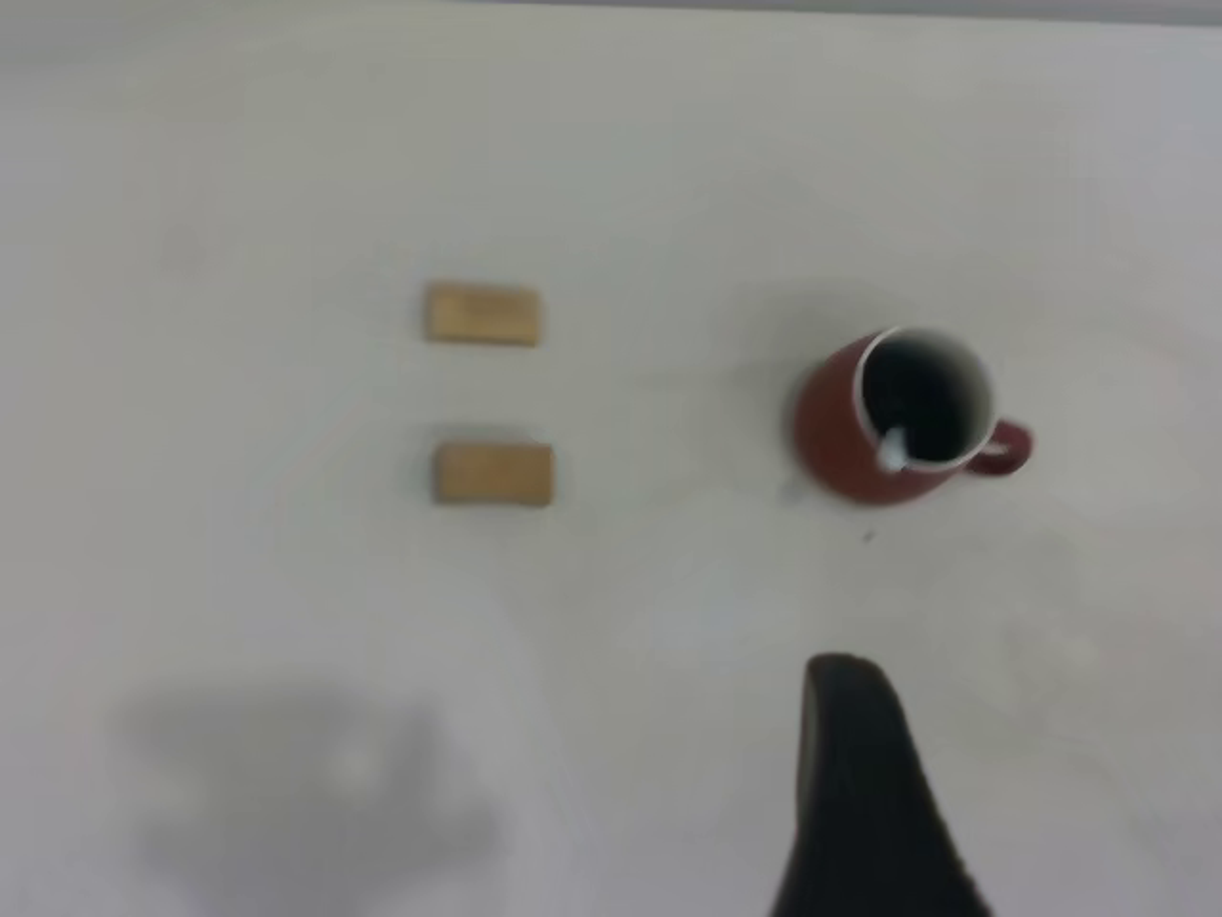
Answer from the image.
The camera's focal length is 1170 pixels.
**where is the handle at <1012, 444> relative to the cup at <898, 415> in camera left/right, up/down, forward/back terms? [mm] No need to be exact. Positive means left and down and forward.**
-66, 16, 3

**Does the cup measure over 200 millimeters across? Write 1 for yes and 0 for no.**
0

